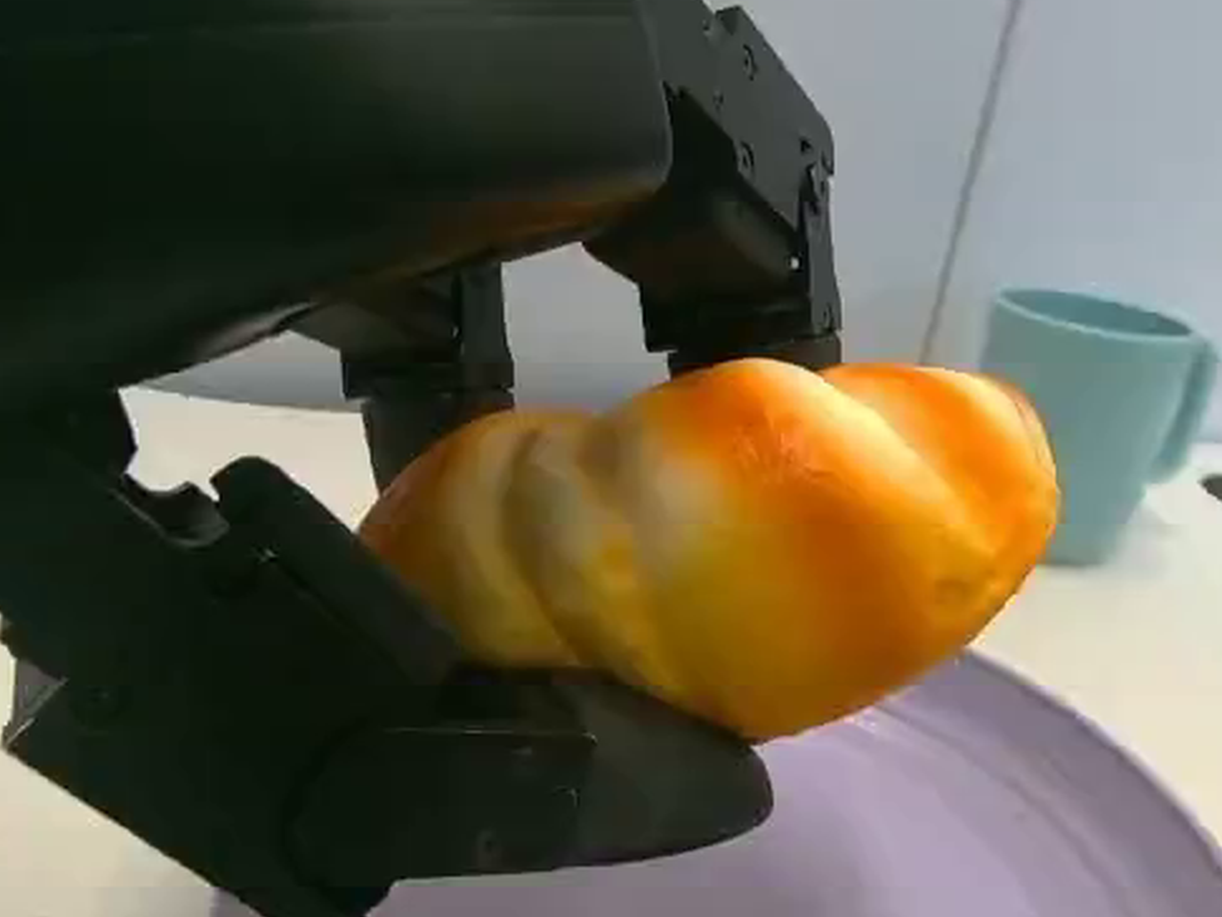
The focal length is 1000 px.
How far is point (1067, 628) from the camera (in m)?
0.345
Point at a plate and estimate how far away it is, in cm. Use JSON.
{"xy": [1001, 895], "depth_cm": 22.0}
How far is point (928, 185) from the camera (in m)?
0.463
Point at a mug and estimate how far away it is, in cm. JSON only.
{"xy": [1099, 416], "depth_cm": 36.5}
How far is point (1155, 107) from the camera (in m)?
0.463
